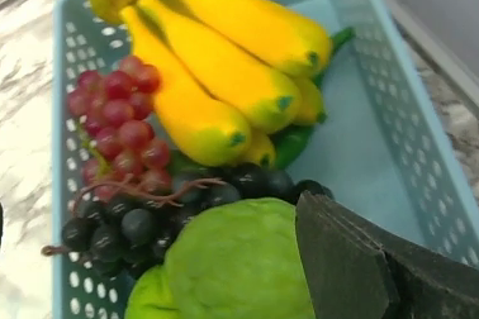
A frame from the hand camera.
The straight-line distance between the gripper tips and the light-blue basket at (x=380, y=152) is 225mm.
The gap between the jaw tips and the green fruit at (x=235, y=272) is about 62mm.
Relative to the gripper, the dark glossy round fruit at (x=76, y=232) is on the left.
